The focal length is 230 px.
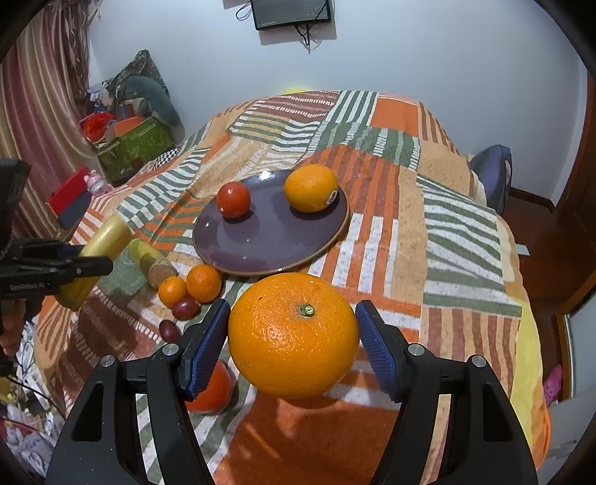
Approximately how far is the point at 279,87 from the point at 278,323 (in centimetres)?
136.4

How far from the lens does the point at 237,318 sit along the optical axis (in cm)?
9.7

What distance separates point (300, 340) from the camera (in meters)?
0.086

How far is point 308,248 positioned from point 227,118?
46.3 cm

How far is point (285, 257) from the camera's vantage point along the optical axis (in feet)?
0.737

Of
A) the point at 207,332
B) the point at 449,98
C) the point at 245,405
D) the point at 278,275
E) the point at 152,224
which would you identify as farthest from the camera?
the point at 449,98

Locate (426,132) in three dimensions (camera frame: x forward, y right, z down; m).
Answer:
(0.405, 0.303, -0.259)

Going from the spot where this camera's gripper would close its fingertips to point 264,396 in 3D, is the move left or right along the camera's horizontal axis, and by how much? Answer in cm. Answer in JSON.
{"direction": "left", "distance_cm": 2.0}

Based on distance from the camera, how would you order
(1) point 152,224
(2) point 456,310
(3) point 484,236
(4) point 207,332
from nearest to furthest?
1. (4) point 207,332
2. (2) point 456,310
3. (3) point 484,236
4. (1) point 152,224

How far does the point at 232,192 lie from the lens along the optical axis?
0.891 feet

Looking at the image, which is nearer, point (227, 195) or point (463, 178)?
point (227, 195)

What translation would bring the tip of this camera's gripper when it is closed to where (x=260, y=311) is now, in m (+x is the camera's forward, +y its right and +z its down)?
(-0.035, -0.014, -0.009)

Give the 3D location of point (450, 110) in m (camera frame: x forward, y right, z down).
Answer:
(0.881, 0.888, -0.759)

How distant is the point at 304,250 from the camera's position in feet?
0.733

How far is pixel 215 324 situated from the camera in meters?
0.091

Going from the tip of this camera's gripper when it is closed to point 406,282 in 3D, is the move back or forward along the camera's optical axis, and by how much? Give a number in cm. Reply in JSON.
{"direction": "forward", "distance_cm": 6.2}

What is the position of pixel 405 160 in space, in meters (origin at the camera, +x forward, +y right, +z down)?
(0.353, 0.203, -0.155)

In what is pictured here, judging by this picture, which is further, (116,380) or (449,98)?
(449,98)

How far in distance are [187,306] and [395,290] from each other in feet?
0.626

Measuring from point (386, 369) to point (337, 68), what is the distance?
1.318 meters

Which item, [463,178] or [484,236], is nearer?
[484,236]

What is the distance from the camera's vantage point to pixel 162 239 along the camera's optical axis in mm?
301

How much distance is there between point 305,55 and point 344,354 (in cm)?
133.7

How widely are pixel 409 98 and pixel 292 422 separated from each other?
75.2cm

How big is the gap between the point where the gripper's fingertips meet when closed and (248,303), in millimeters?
37

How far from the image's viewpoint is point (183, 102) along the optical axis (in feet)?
4.025

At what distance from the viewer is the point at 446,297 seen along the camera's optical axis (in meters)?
0.175
